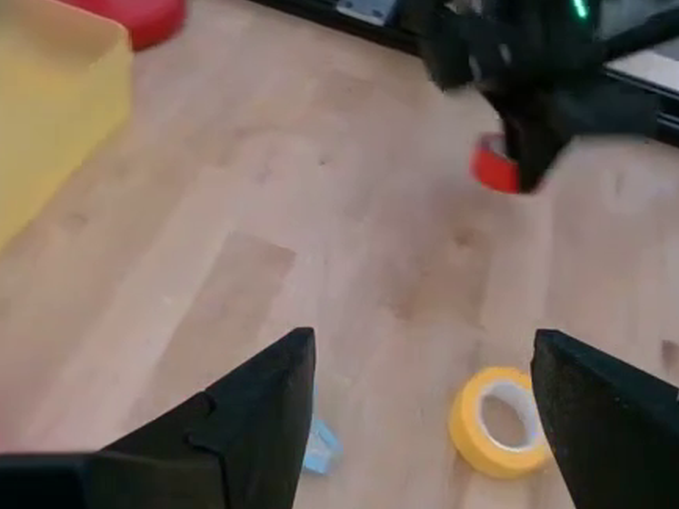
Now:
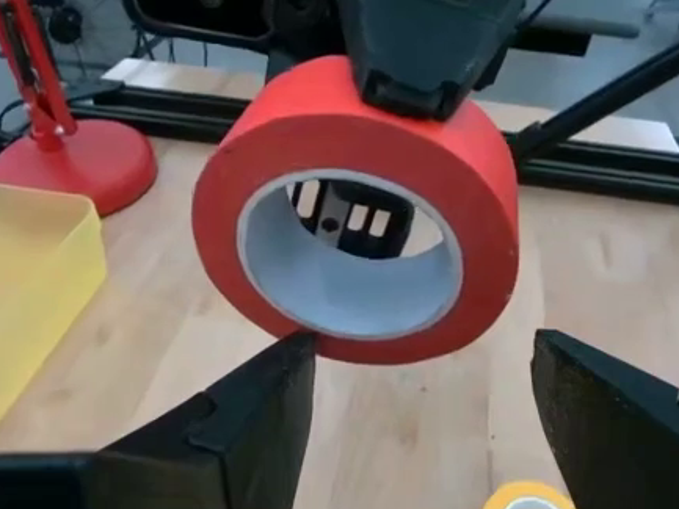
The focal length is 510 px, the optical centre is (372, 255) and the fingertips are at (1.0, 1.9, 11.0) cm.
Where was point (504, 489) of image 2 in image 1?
[485, 372]
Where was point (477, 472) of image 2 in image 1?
[463, 352]
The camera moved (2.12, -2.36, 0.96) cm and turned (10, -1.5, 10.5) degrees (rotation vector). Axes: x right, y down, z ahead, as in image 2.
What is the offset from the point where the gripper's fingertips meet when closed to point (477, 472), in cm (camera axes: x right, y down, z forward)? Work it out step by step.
Same point in image 1: (463, 352)
Lens distortion: small
Without the rotation = (463, 352) rotated by (-10, 1.5, -10.5) degrees = (507, 428)
Shift in y = 428 - 472 = -44 px
Pixels from centre = 428 - 255 = 173 px
Depth = (focal length * move down - pixels from centre * move ahead) / shift = (510 * (-2.36) - 173 * 0.96) / (-44) = (-1203.6 - 166.08) / (-44) = -1369.68 / (-44) = 31.1 cm
Right of the camera = (x - centre x) * depth / focal length = (477 - 372) * 31.1 / 510 = 6.4 cm
Down from the camera = (y - centre y) * depth / focal length = (472 - 255) * 31.1 / 510 = 13.2 cm
From the fingertips = (right, down, depth) - fingertips = (6.4, 13.2, 31.1) - (1.0, 1.9, 11.0) = (5.4, 11.3, 20.1) cm
Between the fingers? no
